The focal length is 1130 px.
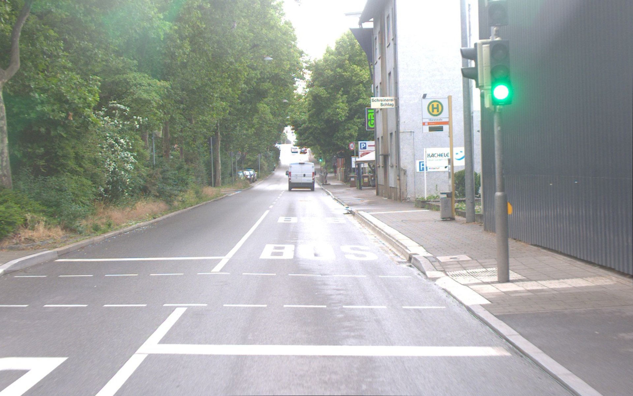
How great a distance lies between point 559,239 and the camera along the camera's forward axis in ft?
62.4

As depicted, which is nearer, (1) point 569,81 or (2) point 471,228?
(1) point 569,81

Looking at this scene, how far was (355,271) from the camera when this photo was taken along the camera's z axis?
18021 millimetres

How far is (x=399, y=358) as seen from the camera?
9.70m

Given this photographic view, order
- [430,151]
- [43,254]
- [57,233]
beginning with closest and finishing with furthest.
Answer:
[43,254], [57,233], [430,151]

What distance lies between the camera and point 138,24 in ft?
107

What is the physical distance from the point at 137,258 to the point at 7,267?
11.1 ft

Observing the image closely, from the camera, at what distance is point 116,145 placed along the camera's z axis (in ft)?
106

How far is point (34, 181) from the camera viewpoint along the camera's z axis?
82.4ft

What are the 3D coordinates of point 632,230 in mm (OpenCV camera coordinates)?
(4171, 473, 14796)

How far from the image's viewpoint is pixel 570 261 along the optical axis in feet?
57.1

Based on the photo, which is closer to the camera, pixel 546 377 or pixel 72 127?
pixel 546 377

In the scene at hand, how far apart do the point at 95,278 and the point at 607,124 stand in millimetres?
7796

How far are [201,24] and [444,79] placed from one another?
47.9 feet

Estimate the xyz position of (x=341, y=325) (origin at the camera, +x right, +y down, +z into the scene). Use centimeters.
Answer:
(28, 134, 1159)

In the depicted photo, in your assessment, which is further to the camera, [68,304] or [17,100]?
[17,100]

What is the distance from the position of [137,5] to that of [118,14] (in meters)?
0.77

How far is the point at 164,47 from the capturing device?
39.2 m

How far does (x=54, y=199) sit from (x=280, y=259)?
7.17 meters

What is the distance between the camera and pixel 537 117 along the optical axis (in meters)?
20.5

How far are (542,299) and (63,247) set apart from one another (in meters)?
11.5

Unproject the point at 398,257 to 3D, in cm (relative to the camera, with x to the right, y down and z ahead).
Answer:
(158, 119, 2129)

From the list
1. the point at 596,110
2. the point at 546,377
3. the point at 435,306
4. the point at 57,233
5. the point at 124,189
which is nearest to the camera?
the point at 546,377
